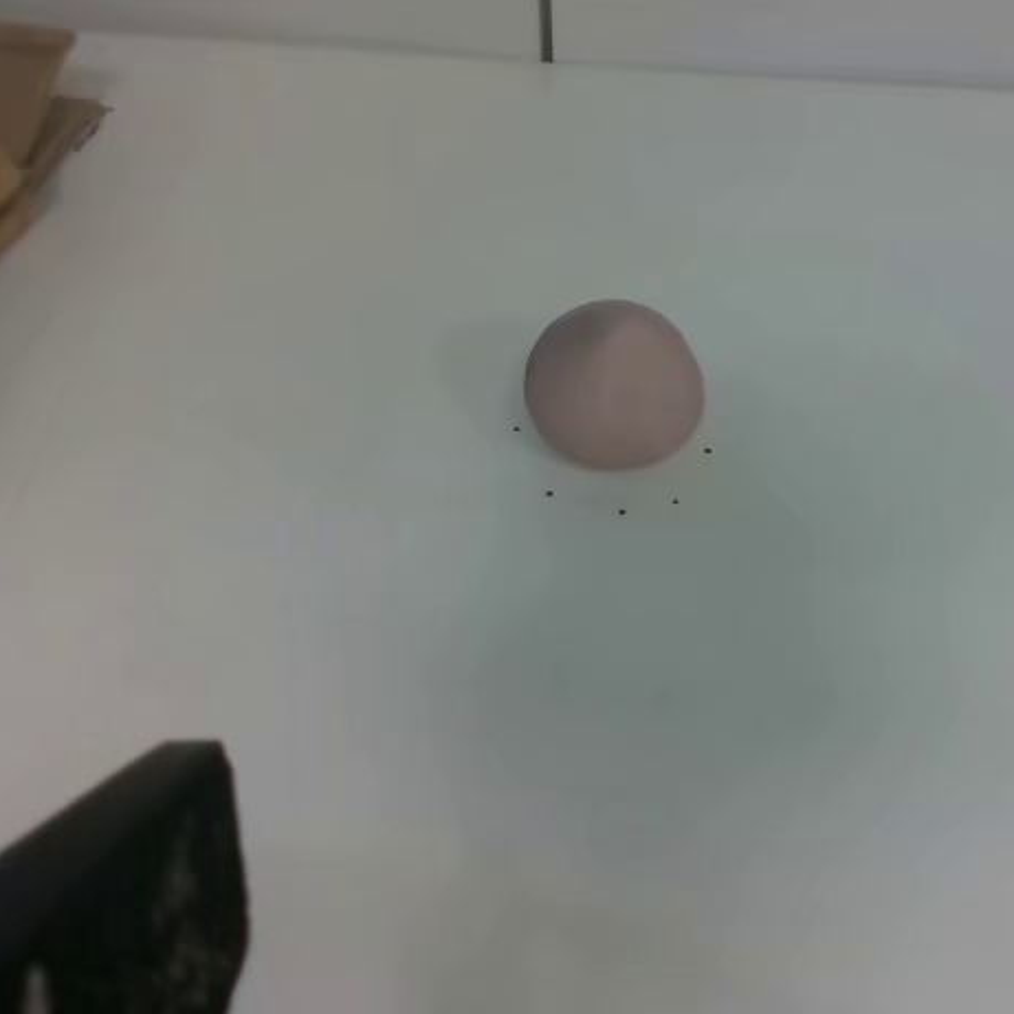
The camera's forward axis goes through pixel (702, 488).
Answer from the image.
<question>What is the position of the peach expressed in the camera frame? Axes: x right, y down, z forward. Answer in millimeters.</question>
<answer>(-31, -38, 481)</answer>
